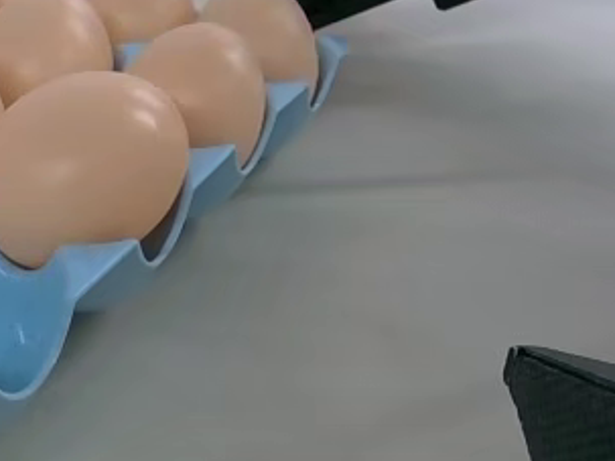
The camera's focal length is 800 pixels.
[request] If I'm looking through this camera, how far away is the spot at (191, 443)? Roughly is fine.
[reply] approximately 7 inches
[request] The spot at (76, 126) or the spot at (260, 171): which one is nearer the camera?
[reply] the spot at (76, 126)
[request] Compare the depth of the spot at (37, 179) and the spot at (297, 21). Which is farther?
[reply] the spot at (297, 21)
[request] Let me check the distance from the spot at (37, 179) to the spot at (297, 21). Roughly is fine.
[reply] approximately 4 inches
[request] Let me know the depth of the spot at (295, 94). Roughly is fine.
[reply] approximately 9 inches
